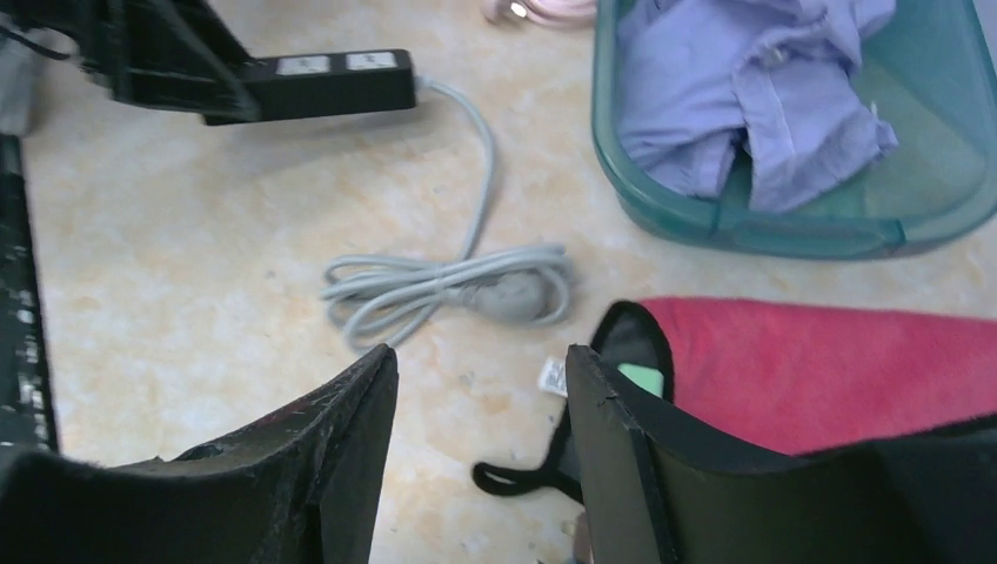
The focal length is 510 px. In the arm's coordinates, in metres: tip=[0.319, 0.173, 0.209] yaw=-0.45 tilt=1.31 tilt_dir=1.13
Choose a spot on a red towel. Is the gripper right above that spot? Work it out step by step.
Red towel: pixel (808, 378)
Spot straight below the gripper: (498, 447)
Offset right in the image ~ 0.197 m
Offset up in the image ~ 0.038 m
Image right, in the arm's axes = (cos(yaw), sin(yaw)) = (cos(-0.45), sin(-0.45)) = (0.900, -0.435)
Image up, in the arm's axes = (-sin(yaw), cos(yaw)) = (0.435, 0.900)
Move = offset right * image right + offset up * image up = 0.197 * (0.900, -0.435) + 0.038 * (0.435, 0.900) = (0.194, -0.051) m
Goal = tip + move = (0.319, 0.173) + (0.194, -0.051) = (0.513, 0.122) m
Distance to move = sqrt(0.194**2 + (-0.051)**2) = 0.201 m
Lined up (within 0.02 m)? 0.201 >= 0.02, so no
